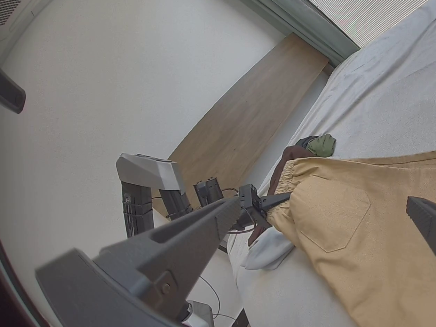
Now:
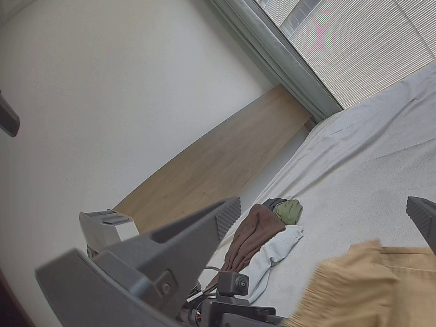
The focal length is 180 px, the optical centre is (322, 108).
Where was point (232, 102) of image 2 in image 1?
[247, 58]
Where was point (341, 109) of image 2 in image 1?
[358, 48]
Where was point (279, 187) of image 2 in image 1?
[308, 129]
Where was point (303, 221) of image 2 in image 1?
[339, 151]
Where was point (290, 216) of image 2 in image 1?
[324, 149]
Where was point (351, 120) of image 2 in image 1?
[372, 53]
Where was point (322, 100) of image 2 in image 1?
[338, 42]
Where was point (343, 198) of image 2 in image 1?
[378, 120]
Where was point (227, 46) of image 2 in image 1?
[231, 5]
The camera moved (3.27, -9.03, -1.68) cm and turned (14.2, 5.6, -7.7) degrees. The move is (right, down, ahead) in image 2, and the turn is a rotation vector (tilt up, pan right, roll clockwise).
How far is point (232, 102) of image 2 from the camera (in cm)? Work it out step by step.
In image 1: (247, 58)
Lens distortion: too large to triangulate
Depth ~ 124.2 cm
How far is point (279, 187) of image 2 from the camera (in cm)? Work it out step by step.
In image 1: (308, 129)
Lens distortion: too large to triangulate
Depth ~ 86.4 cm
